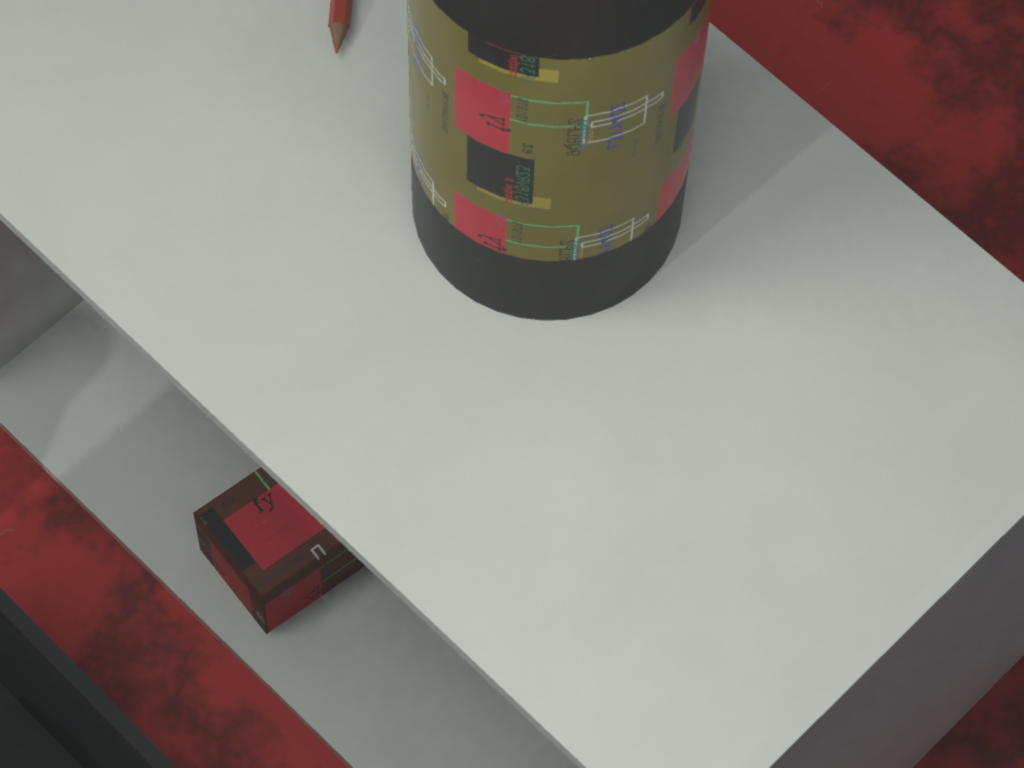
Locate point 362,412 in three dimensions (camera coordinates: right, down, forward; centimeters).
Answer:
(-4.7, 0.9, 94.5)

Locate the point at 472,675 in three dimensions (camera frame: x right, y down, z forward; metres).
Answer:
(-0.015, 0.111, 1.149)

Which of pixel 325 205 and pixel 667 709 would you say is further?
pixel 325 205

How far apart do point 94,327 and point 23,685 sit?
169 millimetres

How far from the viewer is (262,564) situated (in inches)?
44.36

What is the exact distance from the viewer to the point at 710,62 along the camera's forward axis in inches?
39.51

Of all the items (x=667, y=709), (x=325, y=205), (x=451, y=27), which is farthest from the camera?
(x=325, y=205)

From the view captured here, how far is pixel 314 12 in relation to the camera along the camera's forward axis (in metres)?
1.009

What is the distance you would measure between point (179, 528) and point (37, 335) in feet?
0.336

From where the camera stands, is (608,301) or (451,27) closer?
(451,27)

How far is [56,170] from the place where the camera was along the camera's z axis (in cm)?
98.1

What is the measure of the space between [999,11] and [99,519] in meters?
0.442

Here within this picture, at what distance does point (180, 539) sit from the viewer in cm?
117.1

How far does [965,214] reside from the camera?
49.14 inches

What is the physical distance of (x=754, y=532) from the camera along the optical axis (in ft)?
3.048

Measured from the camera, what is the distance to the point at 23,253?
3.773ft

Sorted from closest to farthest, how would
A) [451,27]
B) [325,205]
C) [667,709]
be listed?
1. [451,27]
2. [667,709]
3. [325,205]

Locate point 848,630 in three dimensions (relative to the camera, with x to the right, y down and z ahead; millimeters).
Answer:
(102, 75, 915)

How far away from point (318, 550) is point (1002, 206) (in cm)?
33.0

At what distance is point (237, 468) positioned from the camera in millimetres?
1185

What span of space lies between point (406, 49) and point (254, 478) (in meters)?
0.212

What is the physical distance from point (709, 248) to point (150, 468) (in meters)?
0.305

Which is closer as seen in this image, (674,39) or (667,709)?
(674,39)
